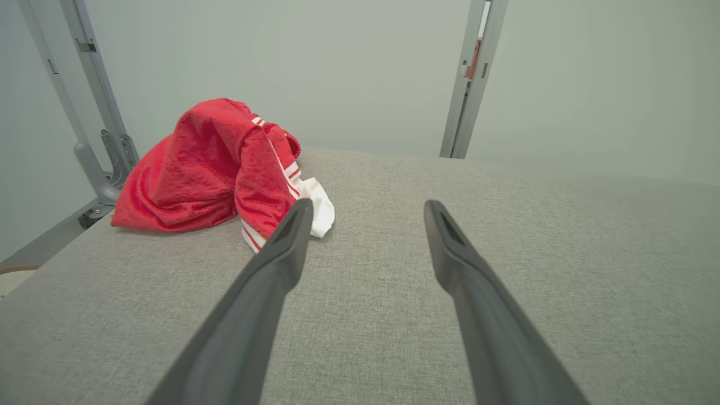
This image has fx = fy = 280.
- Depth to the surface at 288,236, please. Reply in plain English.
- Around 8.5 centimetres.
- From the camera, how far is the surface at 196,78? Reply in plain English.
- Somewhere near 73.1 centimetres.
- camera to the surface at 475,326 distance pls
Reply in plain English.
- Looks like 6.4 centimetres.
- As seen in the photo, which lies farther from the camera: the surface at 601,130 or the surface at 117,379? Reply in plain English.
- Looks like the surface at 601,130.
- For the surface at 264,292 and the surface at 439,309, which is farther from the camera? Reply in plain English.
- I think the surface at 439,309.
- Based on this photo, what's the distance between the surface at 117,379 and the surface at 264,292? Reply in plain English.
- My estimate is 19.1 centimetres.
